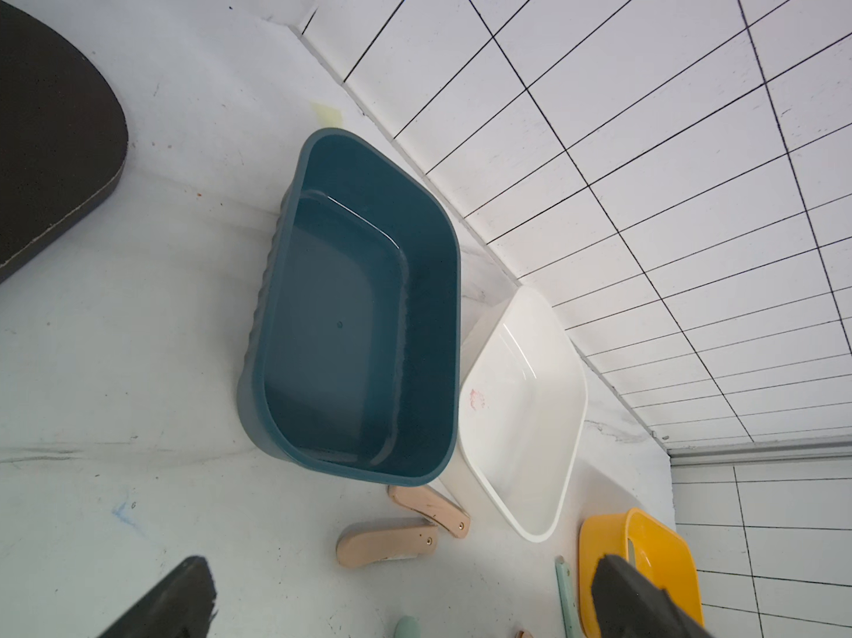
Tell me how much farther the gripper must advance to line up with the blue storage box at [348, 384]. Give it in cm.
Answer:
21.8 cm
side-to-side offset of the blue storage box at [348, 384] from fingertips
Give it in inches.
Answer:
1.5 in left
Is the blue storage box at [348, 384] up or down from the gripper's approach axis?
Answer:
down
